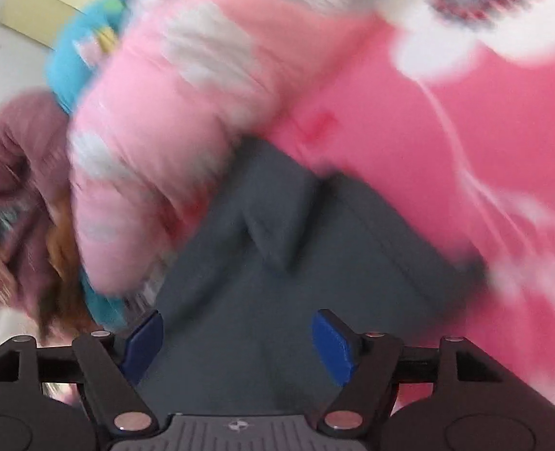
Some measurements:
Input: What distance separates the puffy pink quilt at (154, 133) from the camera? A rough figure will do. Answer in a sentence.
Output: The depth of the puffy pink quilt at (154, 133) is 14 inches.
Input: Verify: the spot at pixel (233, 187) has smaller depth from the camera than the mauve fleece jacket at (14, 171). (yes/no)
Output: Yes
Input: 6.4 inches — is the spot at pixel (319, 210) closer than that to the camera? (yes/no)
Output: No
Input: Which is the closer of the two, the spot at pixel (156, 255) or the spot at pixel (501, 8)? Answer in a sentence.
Output: Measured from the camera, the closer of the spot at pixel (156, 255) and the spot at pixel (501, 8) is the spot at pixel (501, 8).
Input: What is the depth value of the spot at pixel (252, 99)? A rough figure will do. Answer in a sentence.
Output: The spot at pixel (252, 99) sits 15 inches from the camera.
Input: I'd like the distance from the camera to the spot at pixel (324, 137). A rough figure will do. Answer in a sentence.
Output: From the viewpoint of this photo, the spot at pixel (324, 137) is 13 inches away.
Input: Estimate, in the real 3D scene, the distance from the puffy pink quilt at (154, 133) to the mauve fleece jacket at (14, 171). A rough figure will do. Answer in a sentence.
Output: The puffy pink quilt at (154, 133) and the mauve fleece jacket at (14, 171) sit about 16 inches from each other.
Input: Based on this photo, what's the distance between the spot at pixel (324, 137) and the spot at pixel (252, 99)? A rough figure will do. Answer in a sentence.
Output: The estimated distance from the spot at pixel (252, 99) to the spot at pixel (324, 137) is 4 inches.
